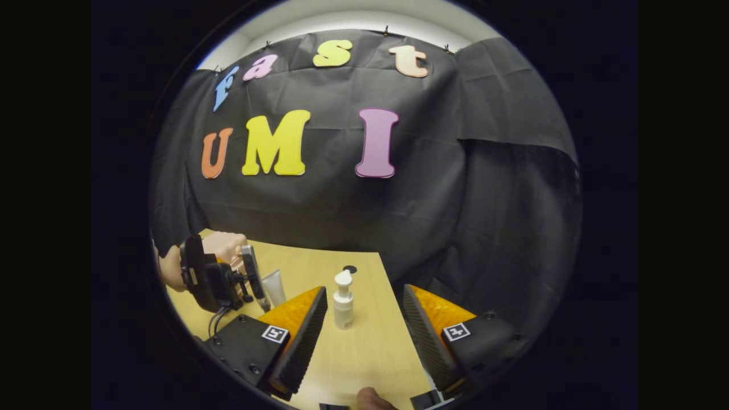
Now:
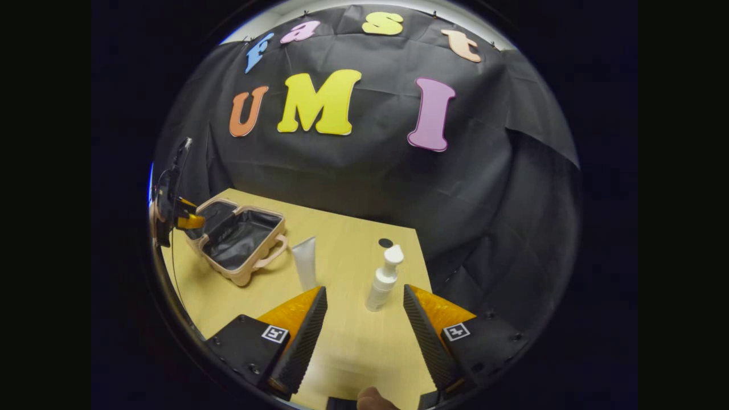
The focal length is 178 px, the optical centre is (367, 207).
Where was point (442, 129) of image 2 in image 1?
[387, 155]
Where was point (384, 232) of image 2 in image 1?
[348, 259]
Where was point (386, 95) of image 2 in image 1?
[333, 132]
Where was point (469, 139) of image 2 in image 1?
[417, 158]
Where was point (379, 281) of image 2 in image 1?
[337, 301]
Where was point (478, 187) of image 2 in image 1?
[431, 204]
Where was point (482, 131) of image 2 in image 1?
[427, 151]
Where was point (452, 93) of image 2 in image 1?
[395, 118]
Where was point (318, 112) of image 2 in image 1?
[275, 154]
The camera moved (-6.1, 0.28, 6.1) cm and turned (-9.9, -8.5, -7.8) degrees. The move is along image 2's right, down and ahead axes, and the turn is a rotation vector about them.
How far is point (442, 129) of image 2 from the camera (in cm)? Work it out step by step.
Same point in image 1: (387, 155)
Lens distortion: too large to triangulate
Depth ≈ 54.8 cm
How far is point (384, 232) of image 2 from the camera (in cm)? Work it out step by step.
Same point in image 1: (348, 259)
Lens distortion: too large to triangulate
Depth ≈ 71.1 cm
